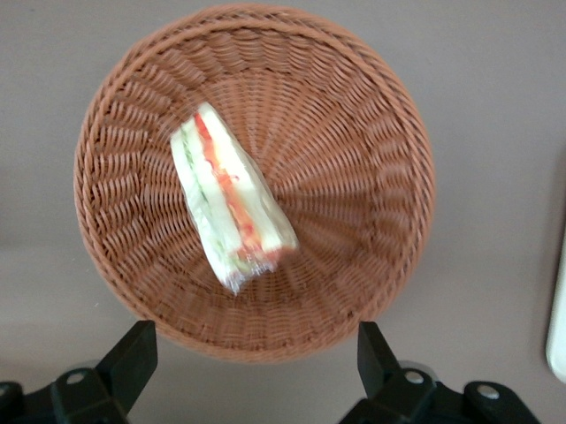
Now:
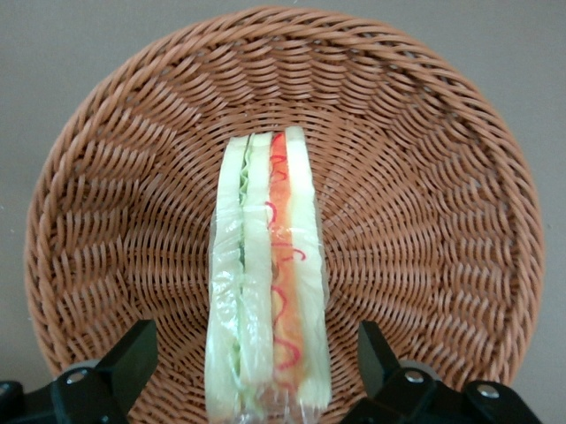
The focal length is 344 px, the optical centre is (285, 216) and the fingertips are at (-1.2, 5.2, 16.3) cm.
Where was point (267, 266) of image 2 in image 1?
[219, 194]
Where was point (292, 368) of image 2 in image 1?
[252, 235]
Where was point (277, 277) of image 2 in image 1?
[227, 197]
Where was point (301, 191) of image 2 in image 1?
[220, 141]
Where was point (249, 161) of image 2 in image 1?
[187, 141]
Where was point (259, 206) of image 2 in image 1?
[202, 164]
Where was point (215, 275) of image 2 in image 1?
[193, 213]
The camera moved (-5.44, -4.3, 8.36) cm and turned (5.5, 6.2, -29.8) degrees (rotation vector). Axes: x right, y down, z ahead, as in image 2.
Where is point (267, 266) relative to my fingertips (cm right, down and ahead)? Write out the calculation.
Same point in image 1: (219, 194)
Lens distortion: small
Corrected for the turn = (219, 194) rotated by (-5.5, -6.2, 29.8) degrees = (193, 185)
Parallax in y = 185 − 266 = -81 px
Pixels from centre = 185 − 216 = -31 px
Depth = (focal length × move down − pixels from centre × move ahead) / parallax = (344 × (-4.3) − (-31) × 8.36) / (-81) = (-1479.2 − (-259.16)) / (-81) = -1220.04 / (-81) = 15.1 cm
Right of the camera = (x − centre x) × depth / focal length = (267 − 285) × 15.1 / 344 = -0.8 cm
Down from the camera = (y − centre y) × depth / focal length = (266 − 216) × 15.1 / 344 = 2.2 cm
From the fingertips = (right, down, depth) − fingertips = (-0.8, 2.2, 15.1) − (-1.2, 5.2, 16.3) = (0.4, -3.0, -1.2) cm
Would closing now pinch that exact spot? no
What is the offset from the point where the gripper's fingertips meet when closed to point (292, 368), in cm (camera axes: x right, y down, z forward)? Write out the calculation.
Same point in image 1: (252, 235)
Lens distortion: small
Corrected for the turn = (252, 235) rotated by (-5.5, -6.2, 29.8) degrees = (201, 238)
Parallax in y = 238 − 368 = -130 px
Pixels from centre = 238 − 216 = 22 px
Depth = (focal length × move down − pixels from centre × move ahead) / parallax = (344 × (-4.3) − 22 × 8.36) / (-130) = (-1479.2 − 183.92) / (-130) = -1663.12 / (-130) = 12.8 cm
Right of the camera = (x − centre x) × depth / focal length = (292 − 285) × 12.8 / 344 = 0.3 cm
Down from the camera = (y − centre y) × depth / focal length = (368 − 216) × 12.8 / 344 = 5.7 cm
From the fingertips = (right, down, depth) − fingertips = (0.3, 5.7, 12.8) − (-1.2, 5.2, 16.3) = (1.5, 0.5, -3.5) cm
Would closing now pinch that exact spot? maybe
